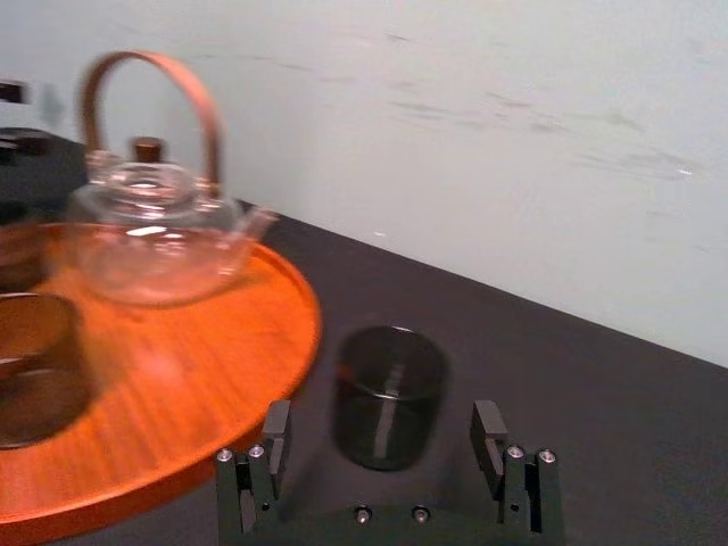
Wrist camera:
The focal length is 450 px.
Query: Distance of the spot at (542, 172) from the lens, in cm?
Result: Somewhere near 42.1 centimetres.
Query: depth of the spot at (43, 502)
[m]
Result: Depth: 0.212 metres.
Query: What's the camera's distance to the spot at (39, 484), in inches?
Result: It's roughly 8.7 inches from the lens.
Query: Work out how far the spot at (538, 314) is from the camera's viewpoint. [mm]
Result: Looks like 432 millimetres.
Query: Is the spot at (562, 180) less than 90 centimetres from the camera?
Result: yes
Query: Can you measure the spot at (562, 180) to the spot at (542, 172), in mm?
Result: About 20 millimetres, straight-line.
